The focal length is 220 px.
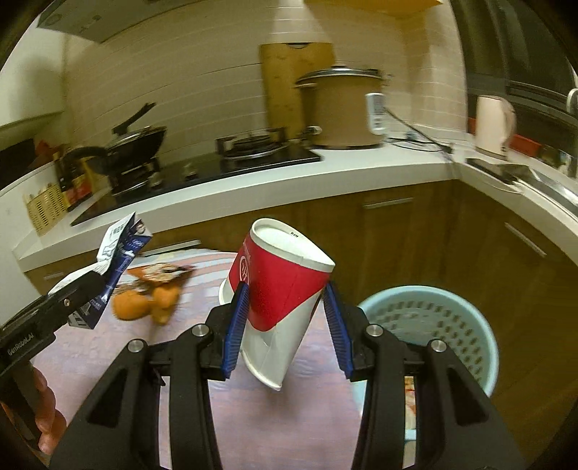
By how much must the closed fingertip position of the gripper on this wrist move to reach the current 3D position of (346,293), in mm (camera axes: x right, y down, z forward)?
(168, 134, 486)

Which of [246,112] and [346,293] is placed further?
[246,112]

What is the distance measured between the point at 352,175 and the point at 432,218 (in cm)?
31.7

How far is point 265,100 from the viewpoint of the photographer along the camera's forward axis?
80.6 cm

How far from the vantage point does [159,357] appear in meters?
0.063

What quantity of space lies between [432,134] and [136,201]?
3.886ft

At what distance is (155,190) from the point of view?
446 mm

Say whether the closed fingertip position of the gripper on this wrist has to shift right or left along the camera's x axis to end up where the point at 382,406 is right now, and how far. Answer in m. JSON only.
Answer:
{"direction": "right", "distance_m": 0.024}

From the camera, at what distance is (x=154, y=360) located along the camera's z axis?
61mm

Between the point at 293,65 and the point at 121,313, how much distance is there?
3.213ft

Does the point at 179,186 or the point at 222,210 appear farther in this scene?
the point at 179,186

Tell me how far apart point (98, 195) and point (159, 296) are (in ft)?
2.614

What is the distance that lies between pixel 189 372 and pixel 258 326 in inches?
2.51

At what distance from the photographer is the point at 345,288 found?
0.603m

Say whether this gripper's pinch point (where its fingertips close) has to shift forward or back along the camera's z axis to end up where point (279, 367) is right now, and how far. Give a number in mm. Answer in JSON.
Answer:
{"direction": "back", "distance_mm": 23}

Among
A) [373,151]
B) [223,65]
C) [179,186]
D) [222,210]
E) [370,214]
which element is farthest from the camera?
[223,65]

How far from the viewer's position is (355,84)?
0.466 meters

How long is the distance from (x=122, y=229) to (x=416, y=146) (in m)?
0.761

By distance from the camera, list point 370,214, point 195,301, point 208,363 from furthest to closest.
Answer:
point 370,214
point 195,301
point 208,363

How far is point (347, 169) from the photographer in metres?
0.415

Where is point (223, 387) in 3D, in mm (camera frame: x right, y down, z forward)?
(-71, 168, 196)

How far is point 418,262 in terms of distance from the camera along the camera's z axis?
0.619 m

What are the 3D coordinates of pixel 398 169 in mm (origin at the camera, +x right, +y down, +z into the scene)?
(240, -143, 427)

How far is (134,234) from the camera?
0.627 ft

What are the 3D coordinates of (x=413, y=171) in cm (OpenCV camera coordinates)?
(28.4, -14.4, 43.5)

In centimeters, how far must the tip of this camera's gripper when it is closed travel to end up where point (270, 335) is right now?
2.7

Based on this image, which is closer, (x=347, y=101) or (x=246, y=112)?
(x=347, y=101)
